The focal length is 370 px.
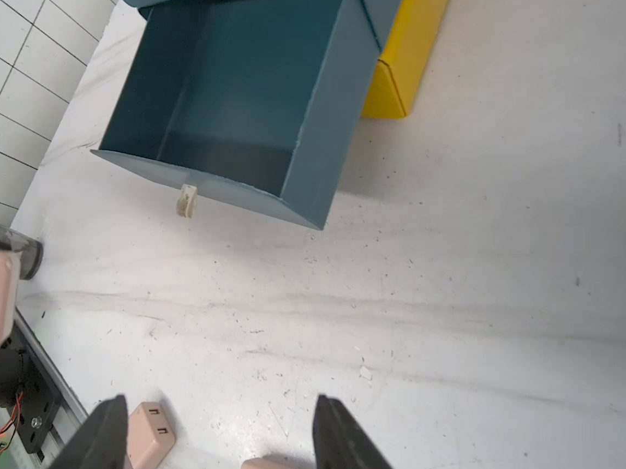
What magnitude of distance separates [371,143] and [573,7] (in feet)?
0.488

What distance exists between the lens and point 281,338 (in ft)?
1.004

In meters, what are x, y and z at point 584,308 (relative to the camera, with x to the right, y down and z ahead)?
(0.141, 0.036, 0.247)

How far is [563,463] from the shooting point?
23.2 cm

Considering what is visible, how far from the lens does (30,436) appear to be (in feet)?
1.219

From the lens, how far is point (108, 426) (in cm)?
7.2

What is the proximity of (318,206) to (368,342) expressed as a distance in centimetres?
11.4

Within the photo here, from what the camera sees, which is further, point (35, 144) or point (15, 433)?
point (35, 144)

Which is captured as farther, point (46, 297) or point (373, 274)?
point (46, 297)

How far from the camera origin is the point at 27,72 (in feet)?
1.796

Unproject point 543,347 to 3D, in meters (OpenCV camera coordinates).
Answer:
(0.122, 0.057, 0.248)

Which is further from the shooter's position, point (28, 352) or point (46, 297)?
point (46, 297)

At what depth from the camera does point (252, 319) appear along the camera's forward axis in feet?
1.054

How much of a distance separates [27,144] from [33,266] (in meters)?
0.256

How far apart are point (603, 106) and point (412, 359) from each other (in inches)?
7.30

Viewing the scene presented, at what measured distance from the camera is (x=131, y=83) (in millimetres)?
274

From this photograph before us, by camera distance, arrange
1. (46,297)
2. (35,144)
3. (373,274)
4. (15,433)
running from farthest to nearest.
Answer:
(35,144) > (46,297) > (15,433) > (373,274)

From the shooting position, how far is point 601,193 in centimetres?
25.9

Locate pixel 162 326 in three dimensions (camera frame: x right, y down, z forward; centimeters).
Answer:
(-15.5, 8.9, 35.7)

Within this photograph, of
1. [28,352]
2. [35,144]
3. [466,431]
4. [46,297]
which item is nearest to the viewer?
[466,431]

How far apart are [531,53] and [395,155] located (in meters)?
0.106

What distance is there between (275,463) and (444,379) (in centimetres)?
12.8

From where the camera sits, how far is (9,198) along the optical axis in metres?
0.577
